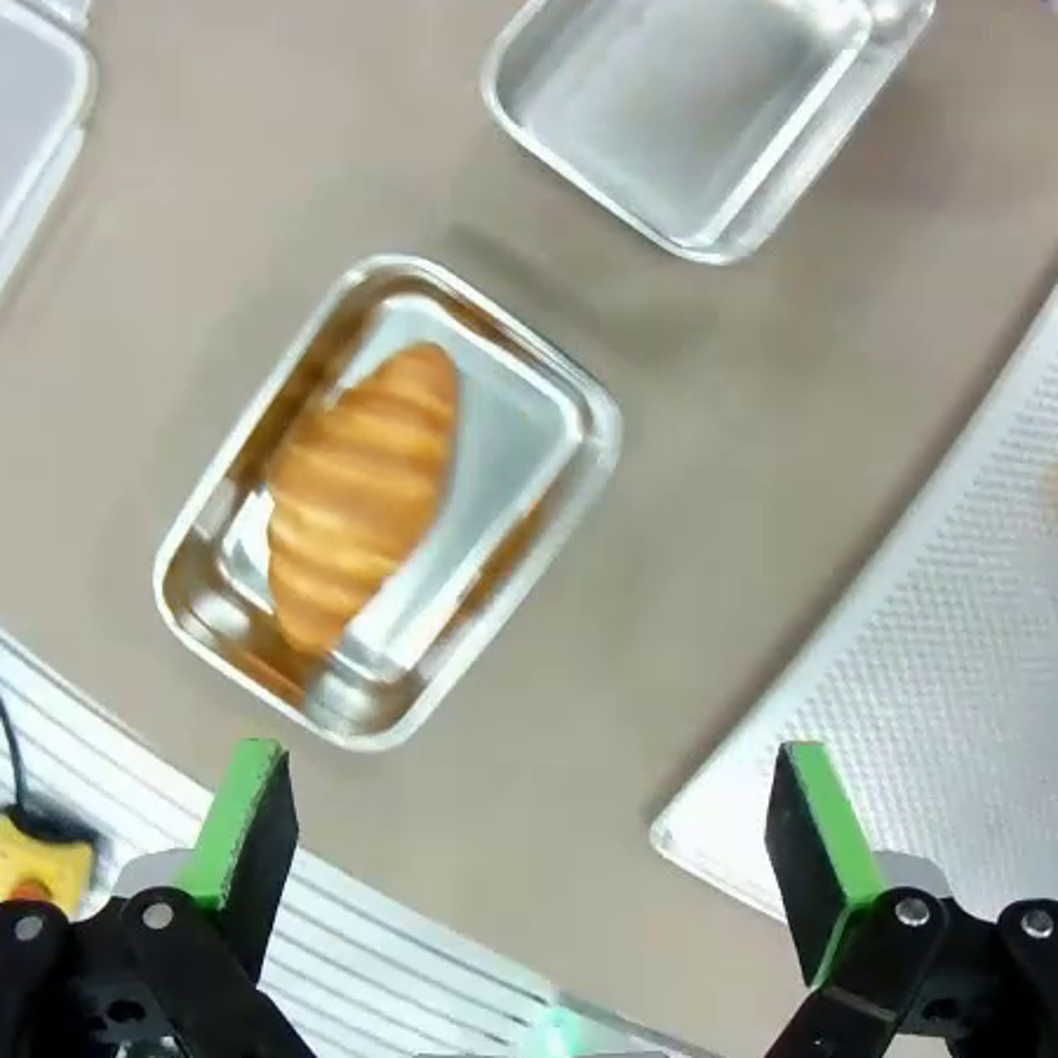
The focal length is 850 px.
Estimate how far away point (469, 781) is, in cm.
41.2
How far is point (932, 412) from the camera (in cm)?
37.9
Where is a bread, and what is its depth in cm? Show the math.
Pixel: (360, 471)
Edge pixels: (275, 605), (445, 351)
Apparent span = √((445 - 275)² + (605 - 351)²) = 306 px
Physical span ≈ 13.1 cm
Distance = focal length × physical span / apparent span = 850 × 13.1 / 306 = 36.4 cm
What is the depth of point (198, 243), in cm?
35.5
